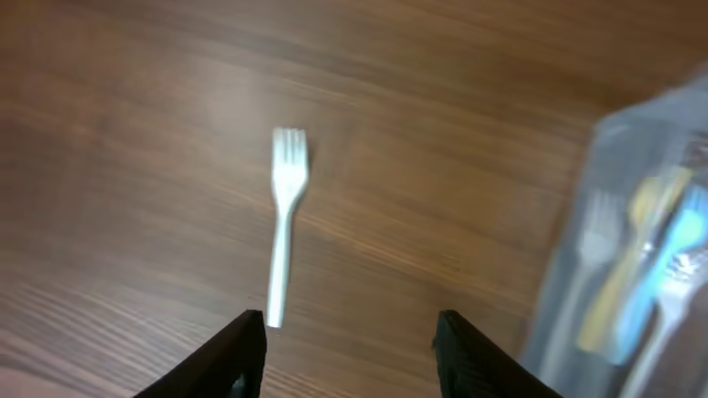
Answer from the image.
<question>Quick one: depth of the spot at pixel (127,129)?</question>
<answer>12.1 inches</answer>
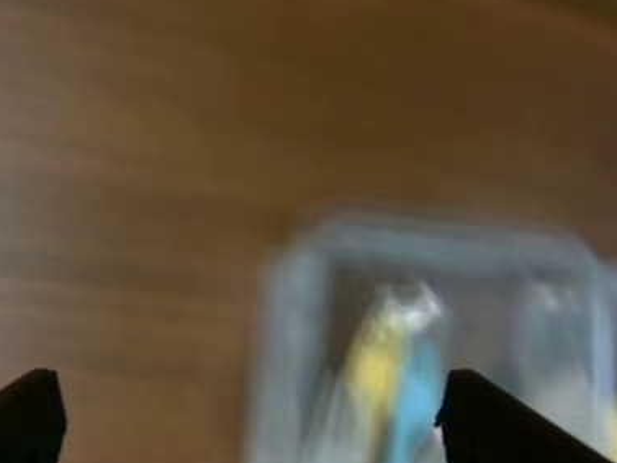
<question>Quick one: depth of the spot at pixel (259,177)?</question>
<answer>11.6 inches</answer>
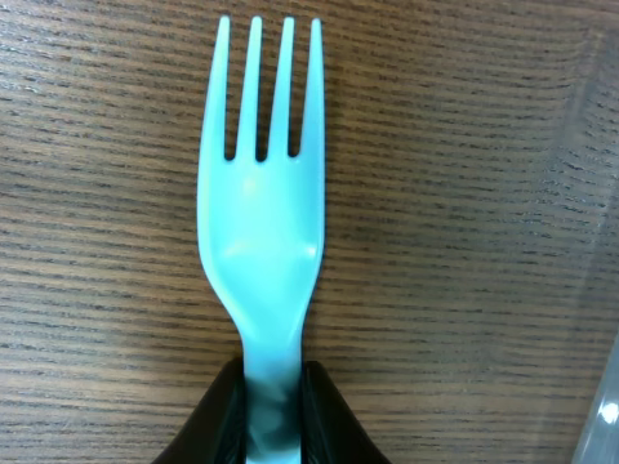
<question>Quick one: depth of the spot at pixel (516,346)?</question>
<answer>4.3 inches</answer>
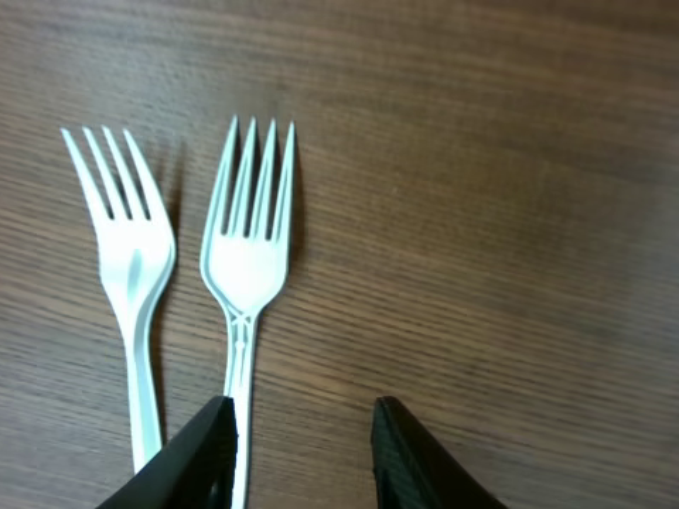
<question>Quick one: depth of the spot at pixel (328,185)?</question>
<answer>5.9 inches</answer>
